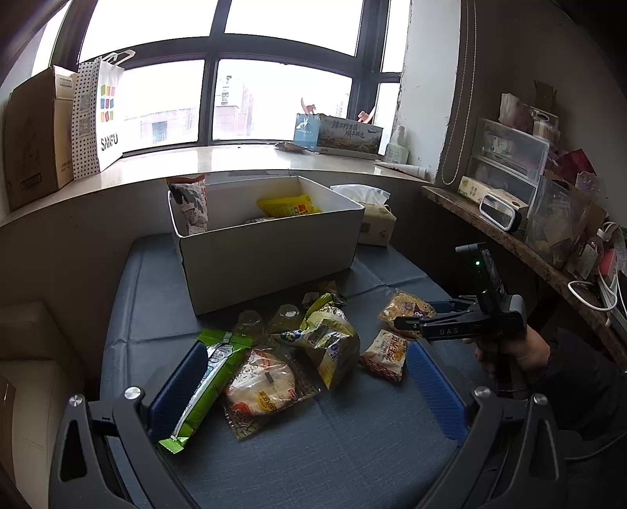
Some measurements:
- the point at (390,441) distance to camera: 7.6 in.
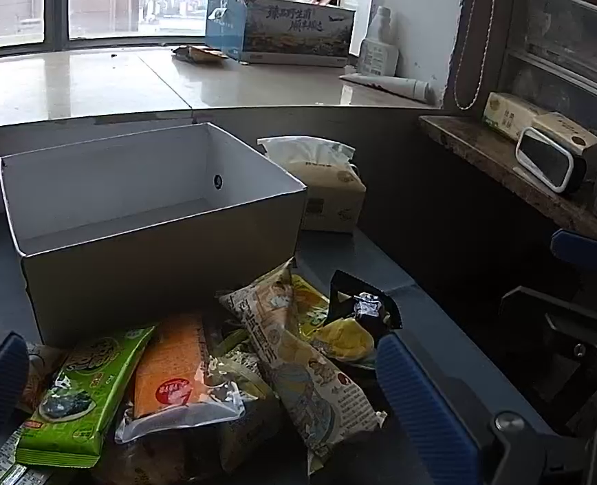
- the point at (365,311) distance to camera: 13.8 in.
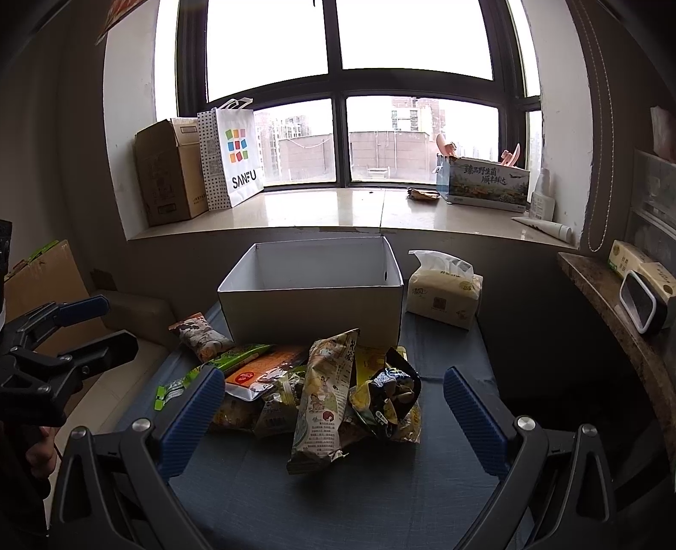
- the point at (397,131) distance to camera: 38.1 in.
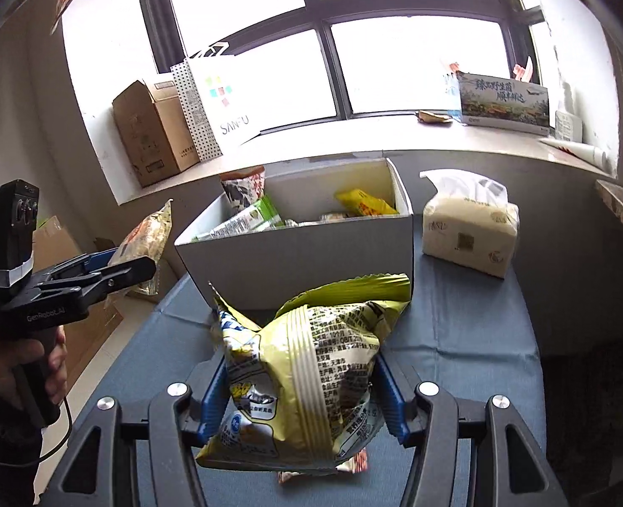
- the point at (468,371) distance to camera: 8.0 in.
